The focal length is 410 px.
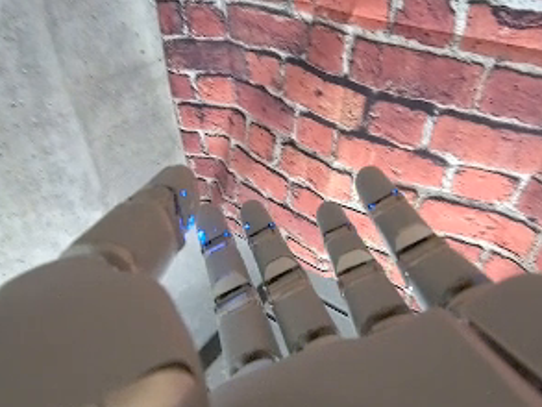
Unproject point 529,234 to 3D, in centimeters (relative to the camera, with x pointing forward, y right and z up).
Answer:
(62.3, 39.3, -4.5)

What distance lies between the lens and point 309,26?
695 mm

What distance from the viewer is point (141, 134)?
1053mm

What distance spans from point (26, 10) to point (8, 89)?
0.133 meters

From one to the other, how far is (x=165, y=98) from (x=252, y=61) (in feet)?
1.158

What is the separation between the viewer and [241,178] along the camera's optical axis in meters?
0.968

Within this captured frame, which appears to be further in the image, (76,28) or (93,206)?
(93,206)

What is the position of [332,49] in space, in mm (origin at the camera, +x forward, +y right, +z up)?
(671, 96, 220)

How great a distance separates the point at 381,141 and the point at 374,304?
59.1 centimetres

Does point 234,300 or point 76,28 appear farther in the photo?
point 76,28

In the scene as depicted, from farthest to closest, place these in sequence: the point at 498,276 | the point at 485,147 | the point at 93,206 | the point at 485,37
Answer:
the point at 93,206 → the point at 498,276 → the point at 485,147 → the point at 485,37

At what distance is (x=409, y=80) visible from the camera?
0.610 m

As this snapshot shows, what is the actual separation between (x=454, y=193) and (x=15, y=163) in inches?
32.12

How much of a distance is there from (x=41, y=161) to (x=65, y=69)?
0.180m

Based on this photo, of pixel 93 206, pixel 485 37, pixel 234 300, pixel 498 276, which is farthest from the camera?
pixel 93 206

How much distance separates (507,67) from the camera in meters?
0.537

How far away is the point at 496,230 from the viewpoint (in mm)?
658

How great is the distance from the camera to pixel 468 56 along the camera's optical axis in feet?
1.825

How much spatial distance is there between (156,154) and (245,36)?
43.7cm

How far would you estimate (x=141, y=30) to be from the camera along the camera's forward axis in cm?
96.5

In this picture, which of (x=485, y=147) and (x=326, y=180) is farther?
(x=326, y=180)

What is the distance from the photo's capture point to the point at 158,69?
1.032 metres

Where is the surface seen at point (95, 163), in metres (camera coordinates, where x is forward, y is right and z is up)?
(0.969, -0.409, 0.081)
